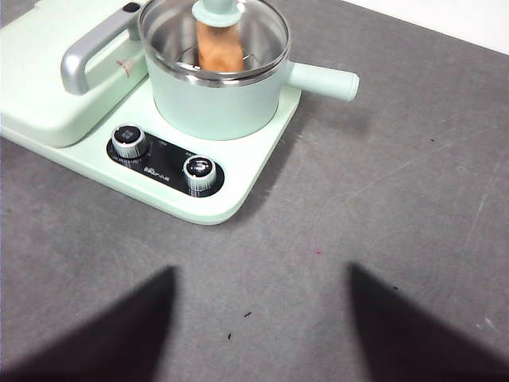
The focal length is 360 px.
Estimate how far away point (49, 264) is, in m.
0.37
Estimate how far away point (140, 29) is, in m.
0.36
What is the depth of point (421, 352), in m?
0.07
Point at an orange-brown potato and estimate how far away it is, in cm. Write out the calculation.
Pixel: (220, 46)
Edges: (198, 48), (241, 44)
Span in the image = √((241 - 198)² + (48 - 44)²) = 43 px
Real span ≈ 4.7 cm
Depth = focal length × real span / span in the image = 360 × 4.7 / 43 = 39.3 cm
